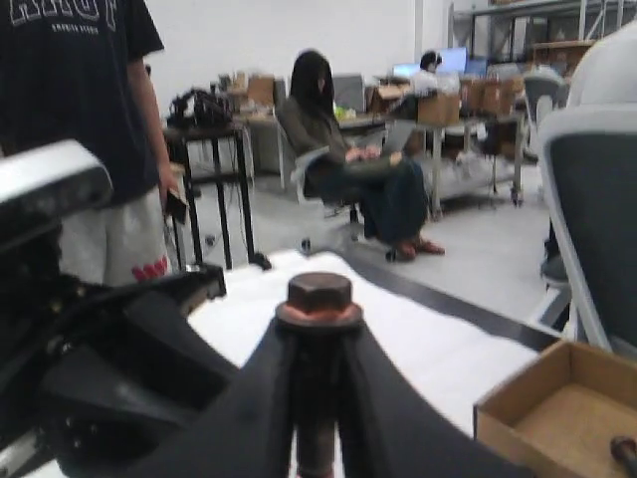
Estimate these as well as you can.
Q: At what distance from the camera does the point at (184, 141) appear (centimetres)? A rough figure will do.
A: Maybe 207 centimetres.
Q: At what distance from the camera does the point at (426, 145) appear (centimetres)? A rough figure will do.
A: Maybe 385 centimetres.
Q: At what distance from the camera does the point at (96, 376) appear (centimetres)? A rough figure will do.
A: Maybe 19 centimetres.
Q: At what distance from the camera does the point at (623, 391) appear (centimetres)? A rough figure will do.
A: Maybe 46 centimetres.
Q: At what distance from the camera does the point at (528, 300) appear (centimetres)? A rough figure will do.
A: Maybe 240 centimetres.
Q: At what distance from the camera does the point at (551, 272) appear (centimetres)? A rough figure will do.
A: Maybe 104 centimetres.
